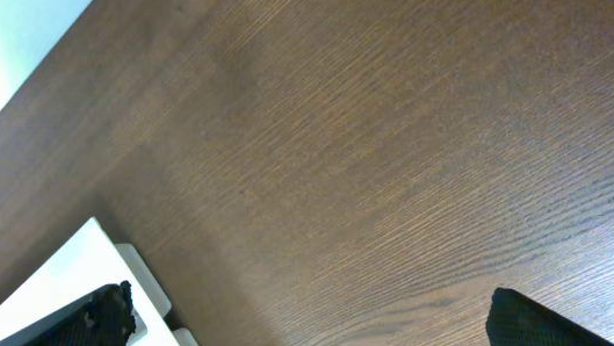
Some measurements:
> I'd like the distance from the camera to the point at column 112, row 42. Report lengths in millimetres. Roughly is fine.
373mm.
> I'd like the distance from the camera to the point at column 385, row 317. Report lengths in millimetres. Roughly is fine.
313mm.
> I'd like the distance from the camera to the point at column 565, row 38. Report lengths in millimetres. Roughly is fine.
253mm.
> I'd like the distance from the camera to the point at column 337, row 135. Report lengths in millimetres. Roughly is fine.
310mm.
